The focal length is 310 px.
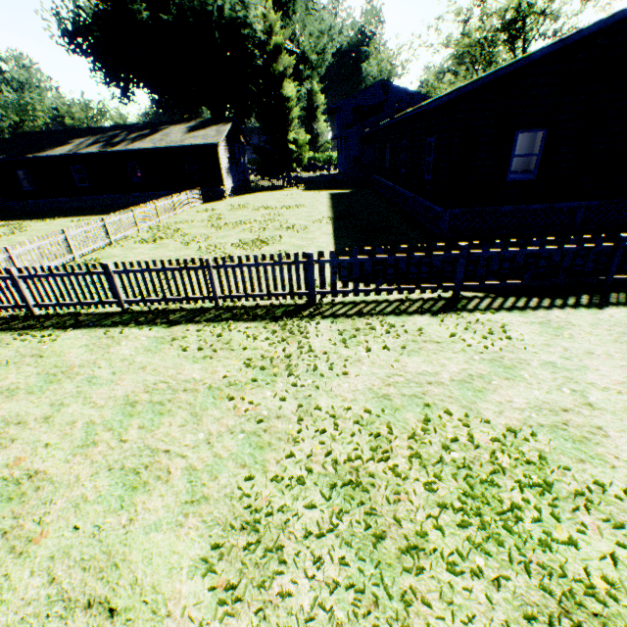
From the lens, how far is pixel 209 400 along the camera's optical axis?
499 cm

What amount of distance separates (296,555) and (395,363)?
3.31 metres

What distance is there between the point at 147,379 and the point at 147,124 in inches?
1296

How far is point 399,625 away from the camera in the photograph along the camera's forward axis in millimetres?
2510

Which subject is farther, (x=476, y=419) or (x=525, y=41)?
(x=525, y=41)

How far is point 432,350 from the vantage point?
229 inches

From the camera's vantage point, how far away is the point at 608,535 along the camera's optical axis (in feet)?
9.76

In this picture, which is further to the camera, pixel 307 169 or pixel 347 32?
pixel 347 32

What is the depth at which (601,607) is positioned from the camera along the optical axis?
8.29 feet

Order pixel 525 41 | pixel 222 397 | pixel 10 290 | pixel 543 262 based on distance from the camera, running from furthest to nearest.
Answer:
pixel 525 41 > pixel 10 290 > pixel 543 262 > pixel 222 397

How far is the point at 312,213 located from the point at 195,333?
47.2 ft

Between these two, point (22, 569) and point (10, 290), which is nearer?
point (22, 569)

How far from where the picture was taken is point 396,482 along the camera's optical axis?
3.53 m

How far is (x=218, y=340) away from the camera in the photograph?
654cm

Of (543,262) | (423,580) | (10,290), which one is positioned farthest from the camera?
(10,290)

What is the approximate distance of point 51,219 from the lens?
23859 mm

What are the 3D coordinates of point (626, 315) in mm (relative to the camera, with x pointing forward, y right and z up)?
(6434, 6424, -50)

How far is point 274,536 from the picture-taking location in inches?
124

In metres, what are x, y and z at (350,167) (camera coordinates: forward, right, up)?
(32.69, 3.83, 15.27)

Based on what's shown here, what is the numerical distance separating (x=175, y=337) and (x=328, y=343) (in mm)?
3354

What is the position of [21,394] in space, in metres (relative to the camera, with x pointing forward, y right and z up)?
(5.42, -5.06, -1.40)

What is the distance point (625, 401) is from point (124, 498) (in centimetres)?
669

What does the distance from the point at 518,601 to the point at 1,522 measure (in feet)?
17.1
